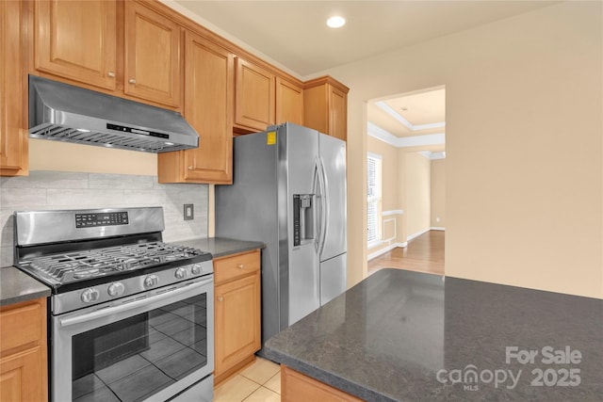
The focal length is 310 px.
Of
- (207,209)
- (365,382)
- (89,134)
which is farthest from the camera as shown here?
(207,209)

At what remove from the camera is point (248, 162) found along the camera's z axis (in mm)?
2467

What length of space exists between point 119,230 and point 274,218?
1041mm

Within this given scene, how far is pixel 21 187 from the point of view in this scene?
1651 millimetres

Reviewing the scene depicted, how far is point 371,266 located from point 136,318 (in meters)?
4.56

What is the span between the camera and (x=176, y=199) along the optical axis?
7.93ft

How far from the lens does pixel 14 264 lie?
1605mm

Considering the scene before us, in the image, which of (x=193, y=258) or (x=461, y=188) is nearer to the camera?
(x=193, y=258)

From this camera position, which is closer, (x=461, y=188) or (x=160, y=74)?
(x=160, y=74)

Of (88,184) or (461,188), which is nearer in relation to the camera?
(88,184)

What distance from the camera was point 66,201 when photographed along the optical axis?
1.81m

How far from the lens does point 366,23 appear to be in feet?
8.70

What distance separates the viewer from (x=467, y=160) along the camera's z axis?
2805 mm

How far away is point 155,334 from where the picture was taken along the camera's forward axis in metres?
1.60

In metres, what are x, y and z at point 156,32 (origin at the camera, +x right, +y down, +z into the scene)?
(-0.93, -1.09, 1.98)

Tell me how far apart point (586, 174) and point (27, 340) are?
3508 mm

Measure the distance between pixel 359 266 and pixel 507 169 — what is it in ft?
5.66

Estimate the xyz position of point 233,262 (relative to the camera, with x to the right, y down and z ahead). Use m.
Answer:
(-0.47, 0.42, 2.12)

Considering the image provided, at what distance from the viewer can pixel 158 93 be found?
198 centimetres

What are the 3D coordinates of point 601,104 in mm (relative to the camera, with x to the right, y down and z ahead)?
(2238, -717, 2283)

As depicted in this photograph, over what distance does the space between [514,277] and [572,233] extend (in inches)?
21.3

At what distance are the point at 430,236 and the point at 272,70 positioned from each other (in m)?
7.90

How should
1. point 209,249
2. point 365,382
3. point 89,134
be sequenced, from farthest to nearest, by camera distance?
point 209,249 → point 89,134 → point 365,382
